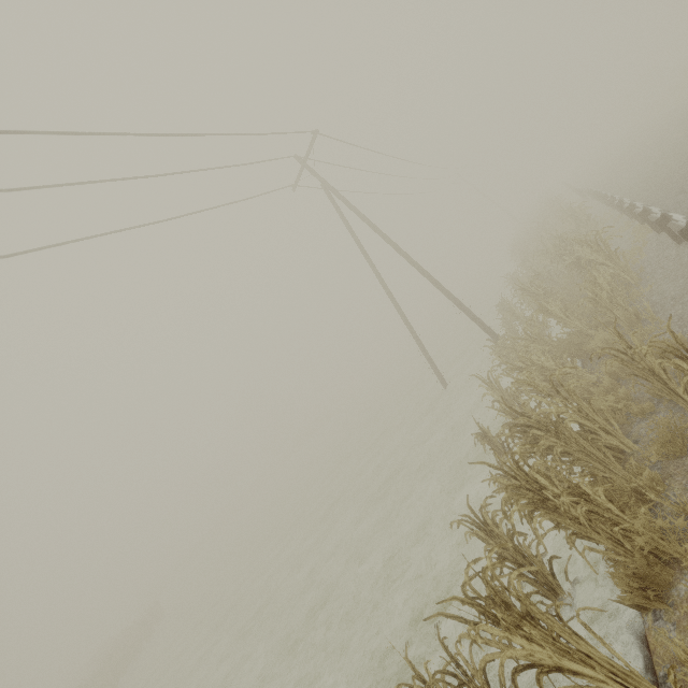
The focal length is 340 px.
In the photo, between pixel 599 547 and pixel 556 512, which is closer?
pixel 556 512

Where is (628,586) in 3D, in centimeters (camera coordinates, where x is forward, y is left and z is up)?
(363, -300, -256)

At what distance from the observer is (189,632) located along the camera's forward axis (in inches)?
836

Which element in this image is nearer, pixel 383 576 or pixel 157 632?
pixel 383 576

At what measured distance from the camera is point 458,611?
6512mm

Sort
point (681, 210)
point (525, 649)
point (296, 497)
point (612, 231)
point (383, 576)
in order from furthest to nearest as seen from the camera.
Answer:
point (296, 497) > point (612, 231) > point (681, 210) > point (383, 576) > point (525, 649)

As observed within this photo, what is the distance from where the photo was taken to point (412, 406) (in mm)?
21797

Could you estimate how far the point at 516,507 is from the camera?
4.01 meters

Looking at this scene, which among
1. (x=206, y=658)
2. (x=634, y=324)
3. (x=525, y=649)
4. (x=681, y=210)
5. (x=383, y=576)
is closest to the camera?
(x=525, y=649)

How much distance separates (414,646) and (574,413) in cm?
549

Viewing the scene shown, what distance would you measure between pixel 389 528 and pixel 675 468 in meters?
8.81

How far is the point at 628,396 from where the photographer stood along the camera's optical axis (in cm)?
600

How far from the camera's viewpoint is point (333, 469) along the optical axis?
2597 centimetres

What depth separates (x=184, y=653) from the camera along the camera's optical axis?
18703 mm

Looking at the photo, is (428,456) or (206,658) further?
(206,658)

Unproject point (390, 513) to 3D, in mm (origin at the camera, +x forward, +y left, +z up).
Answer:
(12312, -1674, -6060)

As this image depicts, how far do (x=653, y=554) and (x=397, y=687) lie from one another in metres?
3.41

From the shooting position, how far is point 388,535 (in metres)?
11.1

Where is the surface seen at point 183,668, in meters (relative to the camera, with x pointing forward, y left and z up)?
(16.88, 7.88, -15.90)
